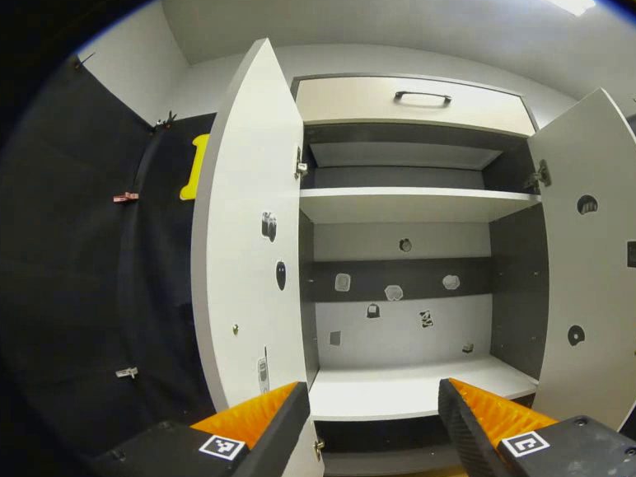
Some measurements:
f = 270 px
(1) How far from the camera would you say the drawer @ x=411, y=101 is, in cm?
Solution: 41.9 cm.
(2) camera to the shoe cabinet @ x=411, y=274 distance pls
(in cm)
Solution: 63.6 cm.
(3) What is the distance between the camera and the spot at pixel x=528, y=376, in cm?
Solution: 33.6 cm.
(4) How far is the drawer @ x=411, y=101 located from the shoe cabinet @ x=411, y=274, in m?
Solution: 0.468 m.
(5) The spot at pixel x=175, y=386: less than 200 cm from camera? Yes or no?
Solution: Yes.
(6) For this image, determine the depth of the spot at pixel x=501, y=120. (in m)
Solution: 0.386 m.
